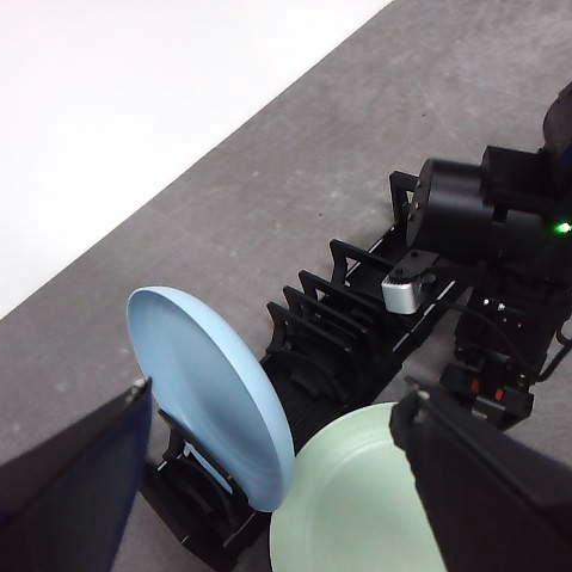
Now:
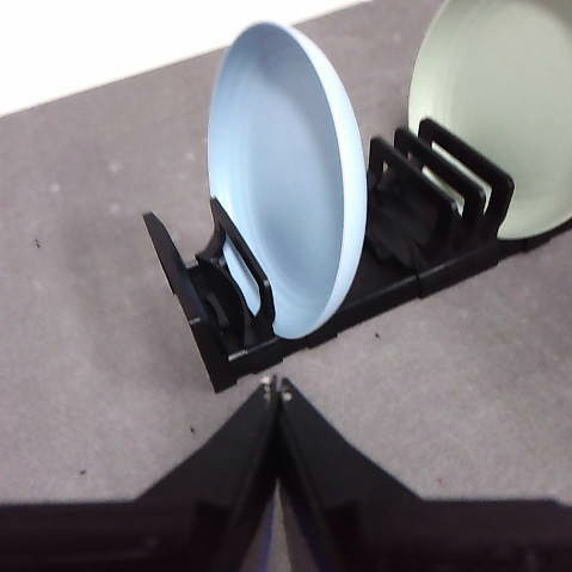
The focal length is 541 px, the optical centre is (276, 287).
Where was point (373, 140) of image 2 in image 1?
[269, 304]
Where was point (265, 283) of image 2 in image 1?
[229, 477]
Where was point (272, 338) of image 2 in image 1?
[252, 513]
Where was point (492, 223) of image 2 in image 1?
[383, 346]
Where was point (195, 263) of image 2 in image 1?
[164, 463]
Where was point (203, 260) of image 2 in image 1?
[171, 460]
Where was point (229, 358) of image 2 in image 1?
[224, 545]
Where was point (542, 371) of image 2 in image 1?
hidden
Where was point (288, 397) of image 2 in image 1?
on the gripper
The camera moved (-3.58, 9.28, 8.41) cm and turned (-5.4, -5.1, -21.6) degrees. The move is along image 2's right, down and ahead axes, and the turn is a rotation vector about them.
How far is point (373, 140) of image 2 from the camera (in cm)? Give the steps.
In image 1: (269, 304)
Lens distortion: small
Without the rotation = (269, 304) rotated by (5.4, 5.1, 21.6) degrees = (320, 259)
Parallax in y = 259 - 140 = 119 px
Pixels from centre = 259 - 287 = -28 px
Depth = (focal length * move down - pixels from centre * move ahead) / parallax = (541 * 9.28 - (-28) * 8.41) / 119 = (5020.48 - (-235.48)) / 119 = 5255.96 / 119 = 44.2 cm
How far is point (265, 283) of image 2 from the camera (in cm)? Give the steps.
In image 1: (229, 477)
Lens distortion: small
Without the rotation = (229, 477) rotated by (5.4, 5.1, 21.6) degrees = (222, 401)
Parallax in y = 401 - 283 = 118 px
Pixels from centre = 401 - 287 = 114 px
Depth = (focal length * move down - pixels from centre * move ahead) / parallax = (541 * 9.28 - 114 * 8.41) / 118 = (5020.48 - 958.74) / 118 = 4061.74 / 118 = 34.4 cm
